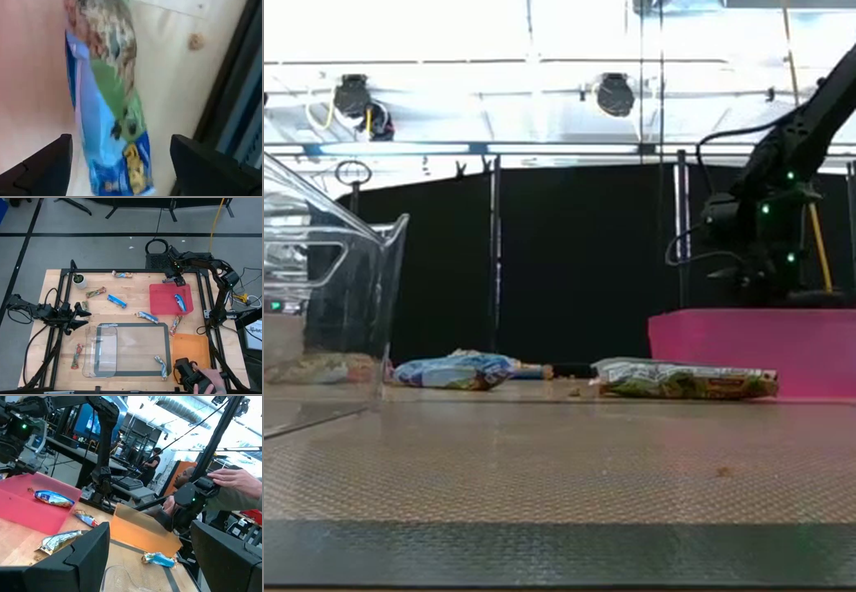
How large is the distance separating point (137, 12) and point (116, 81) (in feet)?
0.118

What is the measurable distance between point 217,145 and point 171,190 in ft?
0.141

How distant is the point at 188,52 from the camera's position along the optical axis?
0.117 m

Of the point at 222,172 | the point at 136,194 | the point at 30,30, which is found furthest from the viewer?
the point at 136,194

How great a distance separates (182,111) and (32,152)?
0.084 m

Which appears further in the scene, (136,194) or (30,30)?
(136,194)

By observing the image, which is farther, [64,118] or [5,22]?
[64,118]

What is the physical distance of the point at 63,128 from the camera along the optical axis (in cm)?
11.3

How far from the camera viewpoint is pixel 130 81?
9.7 cm

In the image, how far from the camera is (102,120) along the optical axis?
0.308 ft

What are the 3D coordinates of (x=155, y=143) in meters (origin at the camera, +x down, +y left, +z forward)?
(0.026, -0.014, 0.130)

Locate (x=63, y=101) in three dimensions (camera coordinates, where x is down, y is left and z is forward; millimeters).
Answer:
(2, 34, 109)

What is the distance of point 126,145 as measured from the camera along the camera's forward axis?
10.6cm

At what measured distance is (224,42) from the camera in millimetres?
121

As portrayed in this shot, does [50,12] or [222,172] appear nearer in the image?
[222,172]

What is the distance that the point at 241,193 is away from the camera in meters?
0.065

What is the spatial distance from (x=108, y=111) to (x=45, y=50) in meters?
0.040

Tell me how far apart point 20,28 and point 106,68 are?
0.044 metres

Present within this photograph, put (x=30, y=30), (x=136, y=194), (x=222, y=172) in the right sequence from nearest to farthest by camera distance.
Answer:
(x=222, y=172) → (x=30, y=30) → (x=136, y=194)

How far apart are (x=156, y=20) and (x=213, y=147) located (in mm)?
72

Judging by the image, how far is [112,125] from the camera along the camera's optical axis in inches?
3.84

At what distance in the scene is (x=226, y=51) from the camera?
122 mm

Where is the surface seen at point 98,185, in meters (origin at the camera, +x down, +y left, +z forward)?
(0.043, 0.016, 0.109)
